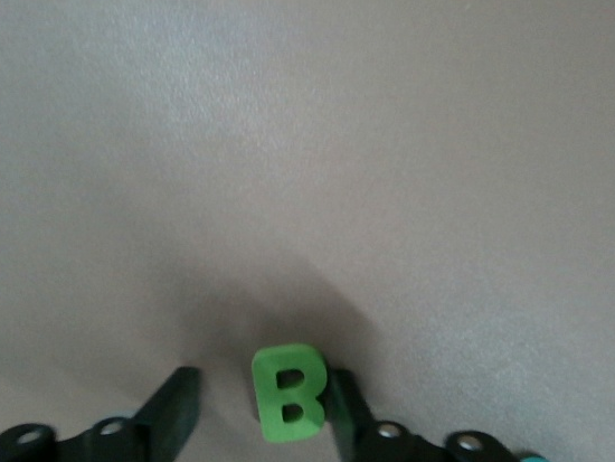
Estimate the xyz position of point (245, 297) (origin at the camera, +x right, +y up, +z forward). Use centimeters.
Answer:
(-2.2, -2.3, 14.9)

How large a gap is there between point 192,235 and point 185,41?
65 millimetres

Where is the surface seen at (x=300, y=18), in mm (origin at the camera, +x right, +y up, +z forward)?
(-3, 71, 145)

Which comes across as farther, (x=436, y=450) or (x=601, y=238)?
(x=601, y=238)

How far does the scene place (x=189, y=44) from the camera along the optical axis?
0.144 metres

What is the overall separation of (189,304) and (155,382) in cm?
3.0

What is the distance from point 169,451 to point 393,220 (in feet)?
0.346

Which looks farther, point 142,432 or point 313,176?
point 313,176

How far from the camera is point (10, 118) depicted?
0.143 metres

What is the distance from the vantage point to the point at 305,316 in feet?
0.494

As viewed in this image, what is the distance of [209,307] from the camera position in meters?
0.149

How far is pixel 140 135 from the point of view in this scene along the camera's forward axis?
14.5cm

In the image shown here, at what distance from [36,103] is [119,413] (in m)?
0.111

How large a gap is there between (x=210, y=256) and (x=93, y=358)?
0.056 m

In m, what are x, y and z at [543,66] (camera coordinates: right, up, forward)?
(0.079, 0.055, 0.148)

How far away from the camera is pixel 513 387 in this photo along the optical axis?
154mm

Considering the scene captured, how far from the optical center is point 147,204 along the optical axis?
146mm

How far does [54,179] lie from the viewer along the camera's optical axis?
0.475ft

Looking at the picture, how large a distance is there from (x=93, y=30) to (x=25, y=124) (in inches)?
1.55

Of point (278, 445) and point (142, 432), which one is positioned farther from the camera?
point (278, 445)

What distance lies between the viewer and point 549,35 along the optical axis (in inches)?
5.81
